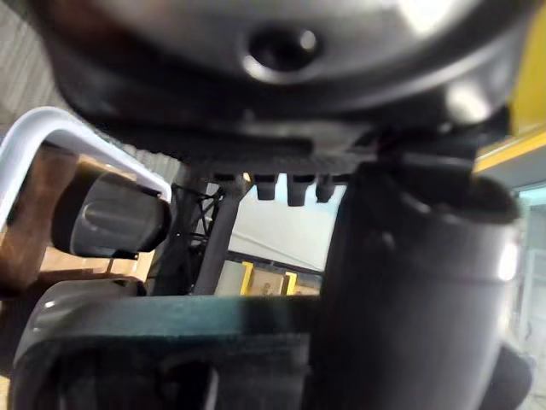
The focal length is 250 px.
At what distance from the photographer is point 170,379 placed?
8.9 centimetres

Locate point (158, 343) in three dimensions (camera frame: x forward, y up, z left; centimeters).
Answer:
(8.8, -4.3, 4.4)

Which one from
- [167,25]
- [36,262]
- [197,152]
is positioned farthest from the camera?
[36,262]

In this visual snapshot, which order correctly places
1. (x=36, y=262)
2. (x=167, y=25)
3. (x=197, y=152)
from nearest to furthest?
(x=167, y=25)
(x=197, y=152)
(x=36, y=262)

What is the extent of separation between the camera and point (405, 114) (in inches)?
1.99

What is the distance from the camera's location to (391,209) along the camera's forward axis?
2.00 inches

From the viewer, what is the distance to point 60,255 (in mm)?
376

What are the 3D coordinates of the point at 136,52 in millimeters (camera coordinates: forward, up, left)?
(45, 30, 26)

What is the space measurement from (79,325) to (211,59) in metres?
0.098

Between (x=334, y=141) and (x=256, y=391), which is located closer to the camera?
(x=334, y=141)

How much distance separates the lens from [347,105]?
50 millimetres

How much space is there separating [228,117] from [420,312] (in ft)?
0.180

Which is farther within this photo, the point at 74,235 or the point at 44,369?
the point at 74,235

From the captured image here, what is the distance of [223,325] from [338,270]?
2.08 inches

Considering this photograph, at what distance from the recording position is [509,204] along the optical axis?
48mm

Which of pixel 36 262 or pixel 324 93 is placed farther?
pixel 36 262

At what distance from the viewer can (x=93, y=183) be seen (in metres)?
0.369

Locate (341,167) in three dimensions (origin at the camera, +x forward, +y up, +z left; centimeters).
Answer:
(7.2, 1.4, -1.6)

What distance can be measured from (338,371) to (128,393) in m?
0.080

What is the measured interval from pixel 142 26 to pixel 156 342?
9.0cm

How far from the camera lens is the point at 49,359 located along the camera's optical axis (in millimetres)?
85

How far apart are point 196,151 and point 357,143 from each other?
39mm

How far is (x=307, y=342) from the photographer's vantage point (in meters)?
0.081
